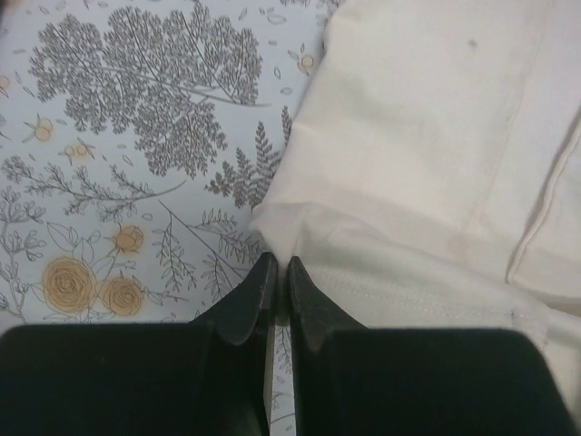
Can you measure the surface at (472, 271) to the cream t-shirt at pixel (427, 136)? Give it in millimetres. Close to 82 mm.
Report the depth value at the surface at (373, 301). Give it in millimetres. Estimated at 197 mm.
how far away is the cream t-shirt at pixel (427, 136) from the camera in this shot
Give it in millimetres. About 202 mm from the camera.
Please tell me the depth of the surface at (181, 75) as seen from the camera. Give it in millimetres. 223 mm.
